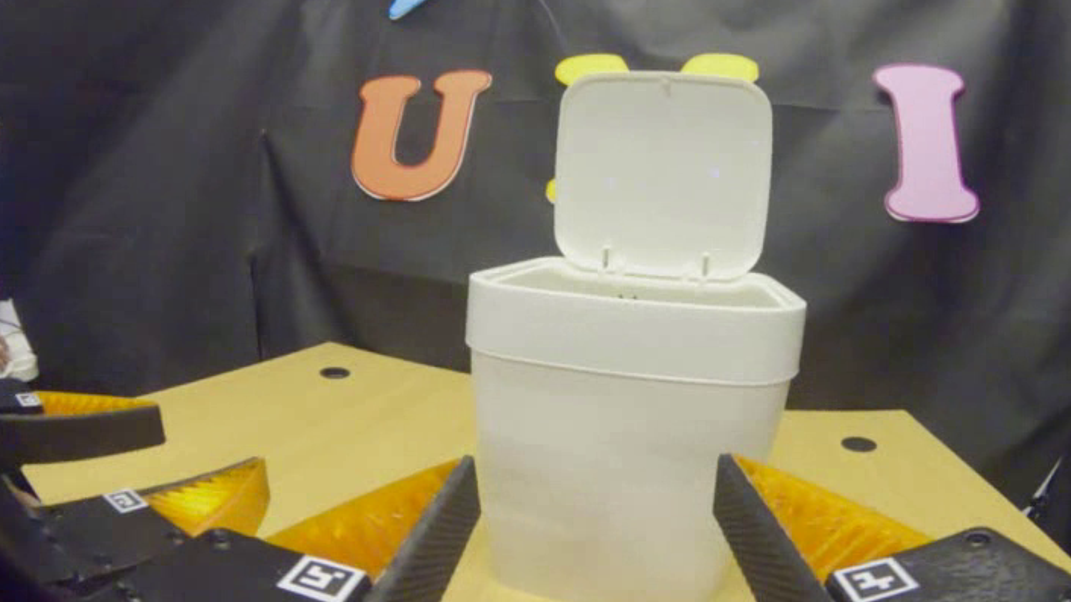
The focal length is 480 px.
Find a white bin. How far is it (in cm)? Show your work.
Position in the image: (634, 338)
Edges: (467, 327), (799, 352)
Apparent span = √((799 − 467)² + (352 − 327)²) = 333 px
Actual span ≈ 18.6 cm
Distance from the camera = focal length × actual span ÷ apparent span = 480 × 18.6 ÷ 333 = 26.8 cm
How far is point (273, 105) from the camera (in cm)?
87.9
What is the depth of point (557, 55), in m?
0.810
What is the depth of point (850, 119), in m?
0.683
